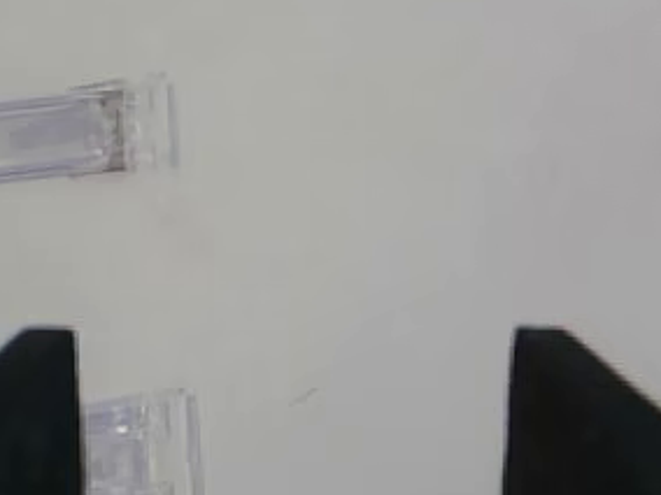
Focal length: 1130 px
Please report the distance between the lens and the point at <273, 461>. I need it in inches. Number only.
13.1

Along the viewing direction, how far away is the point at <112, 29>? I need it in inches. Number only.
16.7

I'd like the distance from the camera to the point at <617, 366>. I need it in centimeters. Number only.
34.7

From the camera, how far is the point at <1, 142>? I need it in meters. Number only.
0.397

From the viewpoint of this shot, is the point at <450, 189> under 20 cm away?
no

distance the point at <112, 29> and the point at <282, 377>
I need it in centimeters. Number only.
16.0

